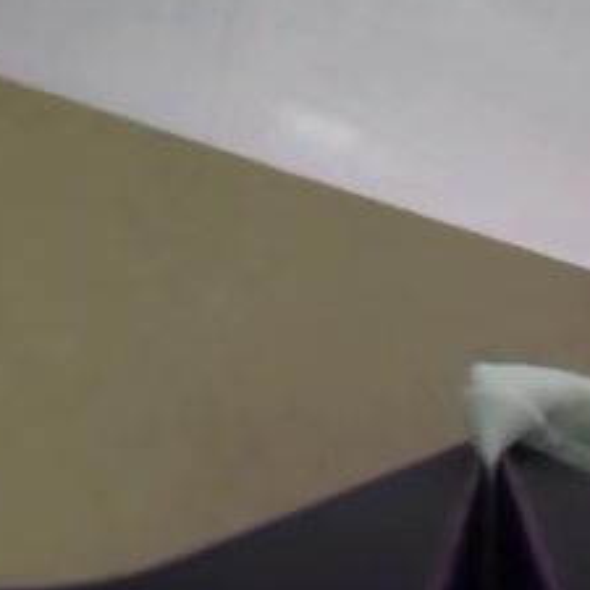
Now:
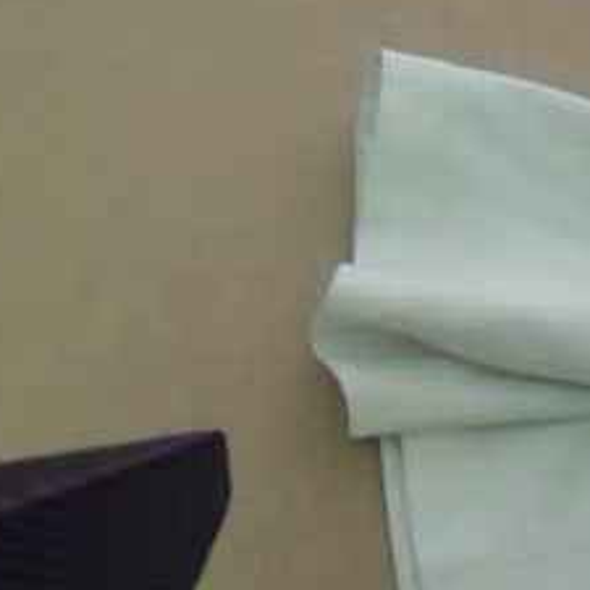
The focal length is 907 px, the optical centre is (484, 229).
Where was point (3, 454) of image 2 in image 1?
out of view
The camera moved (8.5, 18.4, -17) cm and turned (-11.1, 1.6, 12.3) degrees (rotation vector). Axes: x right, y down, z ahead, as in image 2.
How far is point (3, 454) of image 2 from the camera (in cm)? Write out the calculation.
Same point in image 1: out of view, so can't triangulate
Depth ~ 26.3 cm
